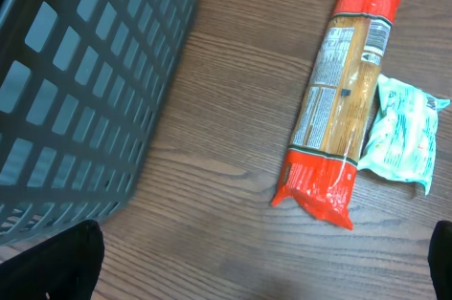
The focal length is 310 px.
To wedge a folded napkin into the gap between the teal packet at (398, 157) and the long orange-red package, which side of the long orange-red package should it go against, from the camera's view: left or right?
Right
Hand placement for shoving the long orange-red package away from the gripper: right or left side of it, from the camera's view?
Left
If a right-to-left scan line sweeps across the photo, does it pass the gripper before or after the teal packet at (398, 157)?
After
